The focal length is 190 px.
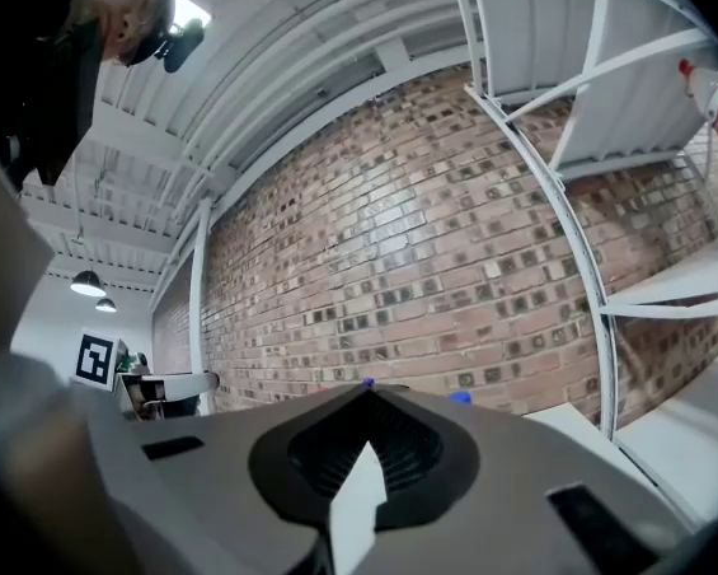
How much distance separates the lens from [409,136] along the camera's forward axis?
70.9 centimetres

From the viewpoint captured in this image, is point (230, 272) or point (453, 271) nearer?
point (453, 271)

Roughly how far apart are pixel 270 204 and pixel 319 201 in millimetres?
484

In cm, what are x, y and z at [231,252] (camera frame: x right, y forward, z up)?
(-102.0, 137.5, 27.7)

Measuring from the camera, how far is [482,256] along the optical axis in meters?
0.528

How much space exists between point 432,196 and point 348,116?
2.738 feet

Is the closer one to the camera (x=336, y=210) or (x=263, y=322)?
(x=336, y=210)

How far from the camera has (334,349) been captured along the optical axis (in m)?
0.755

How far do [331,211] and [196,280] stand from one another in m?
1.412

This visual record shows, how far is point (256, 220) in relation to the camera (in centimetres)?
123.5

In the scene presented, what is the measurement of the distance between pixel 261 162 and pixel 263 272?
1.075 metres

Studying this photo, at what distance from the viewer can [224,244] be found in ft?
4.898

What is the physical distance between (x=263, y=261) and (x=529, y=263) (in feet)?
4.159

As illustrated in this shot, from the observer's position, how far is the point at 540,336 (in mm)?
414

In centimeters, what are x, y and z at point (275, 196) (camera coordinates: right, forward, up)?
(-56.2, 115.5, 60.3)

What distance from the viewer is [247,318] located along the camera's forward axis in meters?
1.125

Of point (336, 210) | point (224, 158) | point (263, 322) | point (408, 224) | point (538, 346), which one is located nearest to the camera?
point (538, 346)

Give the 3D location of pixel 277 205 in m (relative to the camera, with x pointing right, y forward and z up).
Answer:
(-0.520, 1.119, 0.519)

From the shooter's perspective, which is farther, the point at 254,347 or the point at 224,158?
the point at 224,158

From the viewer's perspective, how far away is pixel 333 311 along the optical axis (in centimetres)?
78.1

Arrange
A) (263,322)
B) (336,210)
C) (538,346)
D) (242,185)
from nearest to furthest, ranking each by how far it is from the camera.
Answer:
(538,346) < (336,210) < (263,322) < (242,185)

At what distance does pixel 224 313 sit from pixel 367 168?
4.673 ft

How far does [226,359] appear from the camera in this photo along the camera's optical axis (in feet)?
4.081
